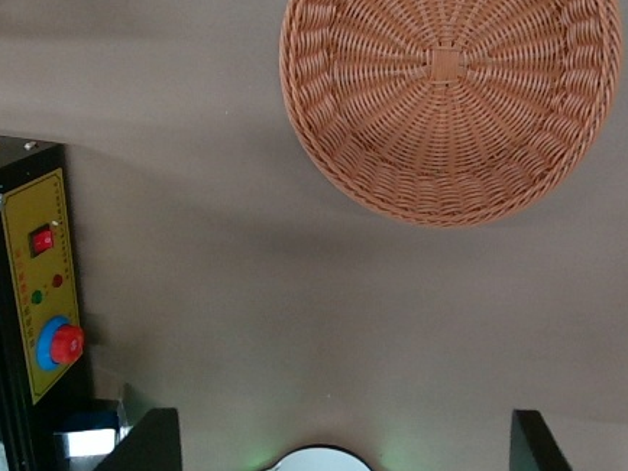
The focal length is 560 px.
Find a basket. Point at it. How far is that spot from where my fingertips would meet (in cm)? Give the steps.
Where the fingertips would meet: pixel (350, 418), depth ≈ 16.3 cm
Basket: pixel (453, 42), depth ≈ 51.2 cm
Forward = object depth - fingertip depth = 51.2 - 16.3 = 34.9 cm
Right of the fingertips ≈ 6.9 cm
Down from the fingertips ≈ -23.2 cm
Distance = sqrt(forward^2 + right^2 + down^2) = sqrt(34.9^2 + 6.9^2 + (-23.2)^2) = 42.5 cm
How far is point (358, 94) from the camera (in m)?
0.536
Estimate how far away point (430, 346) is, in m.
0.658
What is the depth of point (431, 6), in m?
0.502
